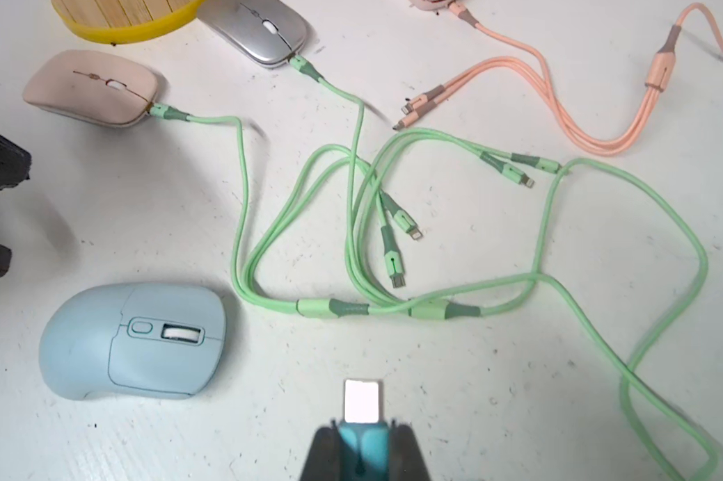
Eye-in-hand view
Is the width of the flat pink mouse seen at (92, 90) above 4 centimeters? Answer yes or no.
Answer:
Yes
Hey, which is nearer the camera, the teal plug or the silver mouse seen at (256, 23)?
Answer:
The teal plug
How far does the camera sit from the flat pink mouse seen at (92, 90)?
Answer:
36 centimeters
